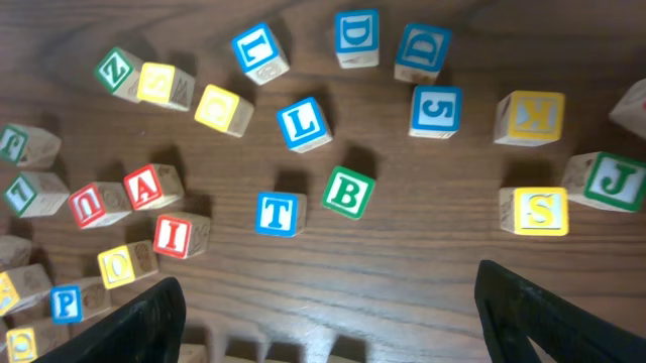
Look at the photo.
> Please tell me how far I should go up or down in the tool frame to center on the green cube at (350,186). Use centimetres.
Move the gripper 2.7 centimetres down.
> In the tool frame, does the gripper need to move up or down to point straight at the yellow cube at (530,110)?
It's up in the gripper's frame.
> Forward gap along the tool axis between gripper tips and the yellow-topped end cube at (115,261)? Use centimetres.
About 13.9 centimetres, forward only.
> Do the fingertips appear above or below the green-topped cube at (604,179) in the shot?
The fingertips appear below the green-topped cube at (604,179) in the shot.
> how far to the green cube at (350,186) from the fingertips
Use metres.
I estimate 0.138 metres.
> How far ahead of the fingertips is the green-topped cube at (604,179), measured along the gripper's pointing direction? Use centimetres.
Still 10.8 centimetres.
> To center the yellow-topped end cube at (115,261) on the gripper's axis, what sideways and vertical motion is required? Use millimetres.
Move 167 millimetres left and 99 millimetres down.
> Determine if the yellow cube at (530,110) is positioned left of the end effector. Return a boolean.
false
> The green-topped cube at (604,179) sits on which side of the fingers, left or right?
Right, that's it.
